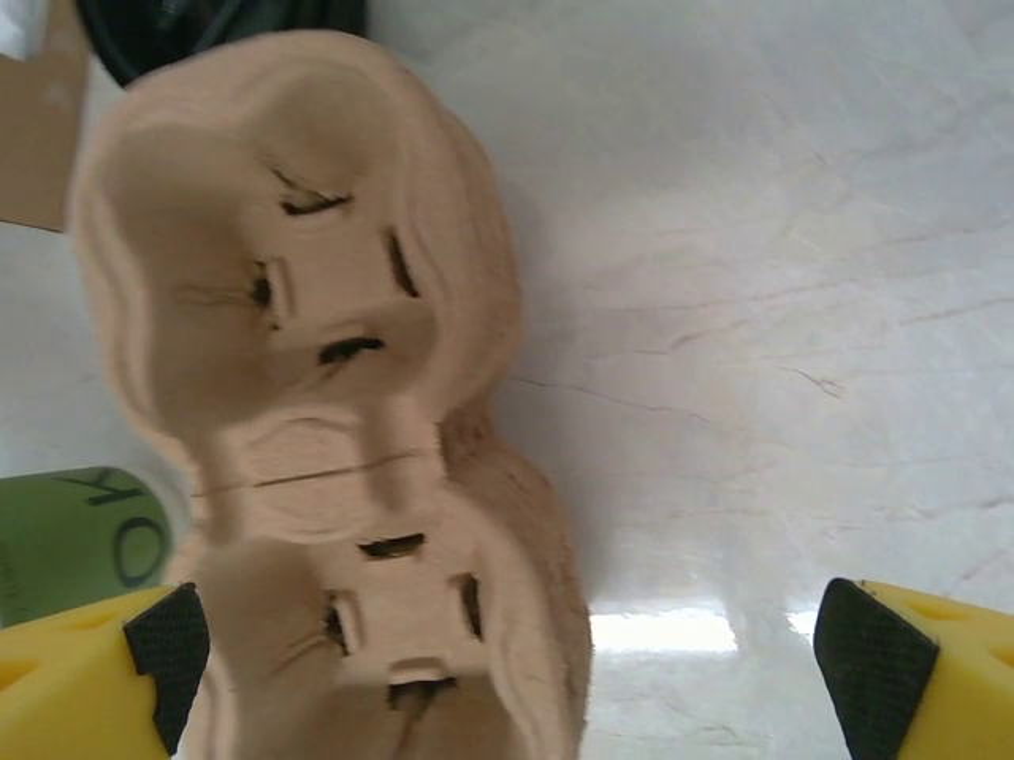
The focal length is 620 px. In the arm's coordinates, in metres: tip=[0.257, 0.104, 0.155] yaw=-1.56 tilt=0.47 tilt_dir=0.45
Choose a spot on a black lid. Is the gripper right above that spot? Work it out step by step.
Black lid: pixel (138, 35)
Spot straight below the gripper: (588, 460)
Offset right in the image: about -0.150 m
Offset up in the image: about 0.152 m
Image right, in the arm's axes = (cos(yaw), sin(yaw)) = (cos(-1.56), sin(-1.56)) = (0.011, -1.000)
Image up, in the arm's axes = (-sin(yaw), cos(yaw)) = (1.000, 0.011)
Move = offset right * image right + offset up * image up = -0.150 * (0.011, -1.000) + 0.152 * (1.000, 0.011) = (0.150, 0.152) m
Target = tip + move = (0.257, 0.104) + (0.150, 0.152) = (0.407, 0.256) m
Distance to move = sqrt(0.150^2 + 0.152^2) = 0.214 m
Lined up (within 0.02 m)? 0.214 >= 0.02, so no
